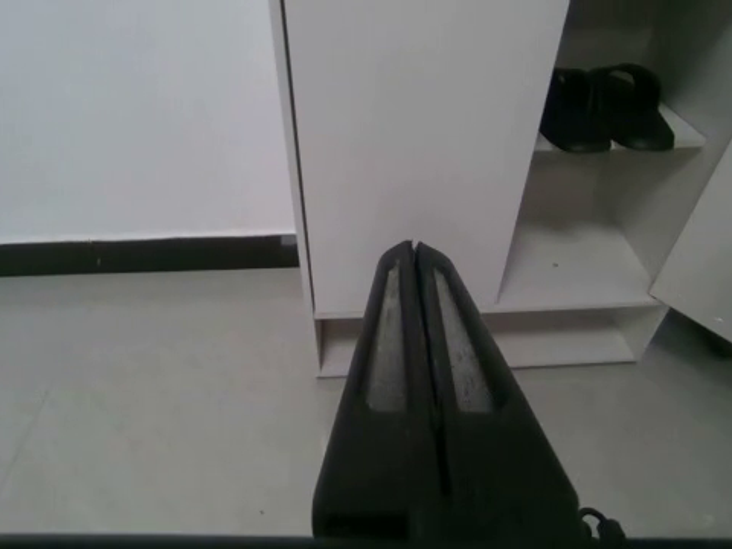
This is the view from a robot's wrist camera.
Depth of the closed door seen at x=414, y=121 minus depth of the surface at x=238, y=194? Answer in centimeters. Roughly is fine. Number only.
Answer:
-36
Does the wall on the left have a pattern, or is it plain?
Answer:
Plain, with no pattern
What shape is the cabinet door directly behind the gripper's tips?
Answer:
Flat and rectangular
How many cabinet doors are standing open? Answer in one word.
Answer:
One
